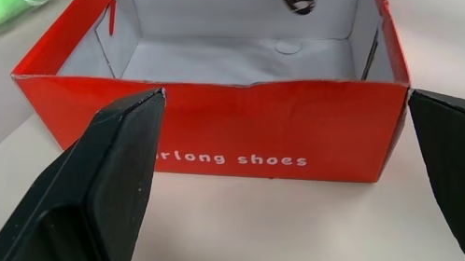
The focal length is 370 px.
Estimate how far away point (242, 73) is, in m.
0.293
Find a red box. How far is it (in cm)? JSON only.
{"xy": [279, 94], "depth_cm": 17.8}
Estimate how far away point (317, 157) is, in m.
0.209
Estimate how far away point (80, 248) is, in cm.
6.2
